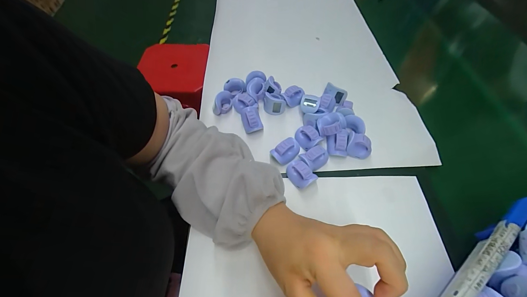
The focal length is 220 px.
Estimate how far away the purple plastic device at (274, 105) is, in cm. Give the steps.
Edge pixels: (274, 93), (274, 115)
Physical size ≈ 3.8 cm
Size in pixels = 115 - 93 = 22 px
Depth = focal length * physical size / size in pixels = 220 * 3.8 / 22 = 38.0 cm
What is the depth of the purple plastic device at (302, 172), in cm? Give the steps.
Edge pixels: (289, 163), (309, 185)
Physical size ≈ 4.1 cm
Size in pixels = sqrt((309 - 289)^2 + (185 - 163)^2) = 30 px
Depth = focal length * physical size / size in pixels = 220 * 4.1 / 30 = 30.1 cm
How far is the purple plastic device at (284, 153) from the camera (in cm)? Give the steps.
Edge pixels: (275, 160), (297, 141)
Physical size ≈ 4.1 cm
Size in pixels = sqrt((297 - 275)^2 + (160 - 141)^2) = 29 px
Depth = focal length * physical size / size in pixels = 220 * 4.1 / 29 = 31.1 cm
